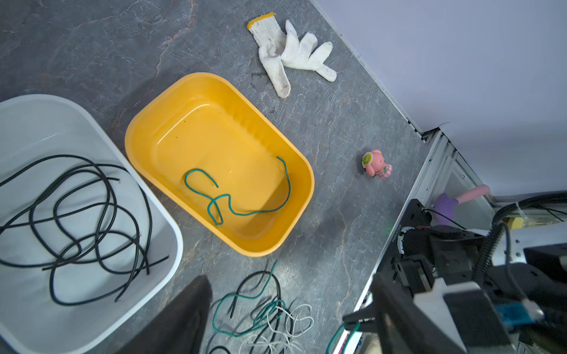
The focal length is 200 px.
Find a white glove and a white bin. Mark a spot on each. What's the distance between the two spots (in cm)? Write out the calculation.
White glove: at (264, 28), depth: about 39.1 cm
White bin: at (73, 331), depth: about 21.0 cm
Difference across the image: about 45.9 cm
Depth difference = 39.1 - 21.0 = 18.1 cm
Distance = sqrt(difference across the image^2 + depth difference^2) = sqrt(45.9^2 + 18.1^2) = 49.3 cm
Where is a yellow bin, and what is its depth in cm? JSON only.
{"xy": [199, 128], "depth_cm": 32.7}
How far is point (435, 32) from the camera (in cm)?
41.0
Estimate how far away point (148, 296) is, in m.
0.221
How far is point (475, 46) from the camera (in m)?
0.389
